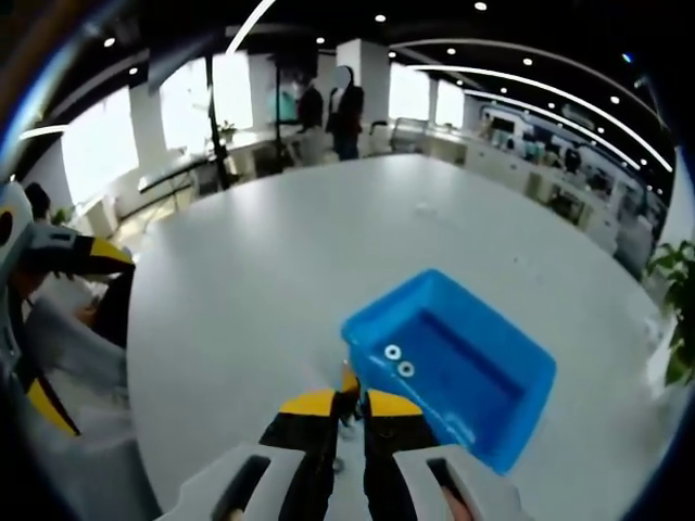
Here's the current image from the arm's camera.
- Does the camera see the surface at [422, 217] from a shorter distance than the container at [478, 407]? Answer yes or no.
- no
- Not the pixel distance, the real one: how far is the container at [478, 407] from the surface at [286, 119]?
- about 1938 mm
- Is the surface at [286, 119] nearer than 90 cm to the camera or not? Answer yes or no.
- no
